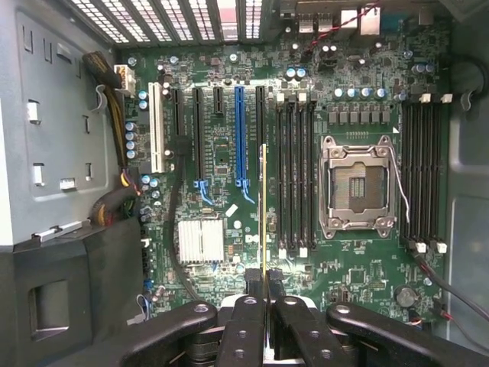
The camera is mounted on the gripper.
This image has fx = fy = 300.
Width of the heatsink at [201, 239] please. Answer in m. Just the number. 0.044
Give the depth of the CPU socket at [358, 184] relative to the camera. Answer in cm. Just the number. 30.0
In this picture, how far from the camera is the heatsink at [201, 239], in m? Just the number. 0.303
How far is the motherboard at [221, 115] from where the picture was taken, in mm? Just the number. 299
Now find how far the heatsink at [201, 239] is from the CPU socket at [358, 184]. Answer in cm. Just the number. 16.7
